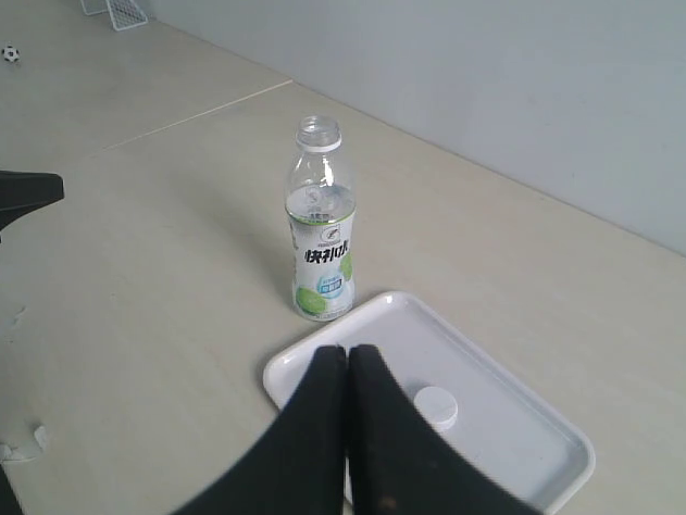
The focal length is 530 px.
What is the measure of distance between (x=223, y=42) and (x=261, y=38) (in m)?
0.155

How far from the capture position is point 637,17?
1.770 feet

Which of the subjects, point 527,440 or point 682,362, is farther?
point 682,362

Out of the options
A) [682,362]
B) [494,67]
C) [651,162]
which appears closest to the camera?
[682,362]

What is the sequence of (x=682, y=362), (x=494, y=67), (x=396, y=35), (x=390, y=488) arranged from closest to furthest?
(x=390, y=488) < (x=682, y=362) < (x=494, y=67) < (x=396, y=35)

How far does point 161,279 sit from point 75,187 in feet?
0.860

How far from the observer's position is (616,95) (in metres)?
0.596

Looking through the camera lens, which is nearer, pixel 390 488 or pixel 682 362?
pixel 390 488

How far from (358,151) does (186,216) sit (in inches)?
11.06

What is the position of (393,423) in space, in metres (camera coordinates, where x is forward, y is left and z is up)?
(0.085, -0.008, -0.026)

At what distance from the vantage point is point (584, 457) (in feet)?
1.482

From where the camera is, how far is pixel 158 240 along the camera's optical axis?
68.2 centimetres

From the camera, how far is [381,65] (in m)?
0.842

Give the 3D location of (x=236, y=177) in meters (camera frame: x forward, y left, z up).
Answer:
(0.784, 0.157, 0.118)

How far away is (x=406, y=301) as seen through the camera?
1.932 ft

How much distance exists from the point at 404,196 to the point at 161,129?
17.35 inches

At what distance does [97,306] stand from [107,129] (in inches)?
16.62

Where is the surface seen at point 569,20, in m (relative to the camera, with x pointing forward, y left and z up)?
(0.591, -0.251, 0.264)

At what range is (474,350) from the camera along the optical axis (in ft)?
1.749

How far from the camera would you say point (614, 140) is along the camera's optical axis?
2.051ft

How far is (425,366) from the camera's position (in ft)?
1.730

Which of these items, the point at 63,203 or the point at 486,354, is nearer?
the point at 486,354

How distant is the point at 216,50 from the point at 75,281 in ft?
2.318
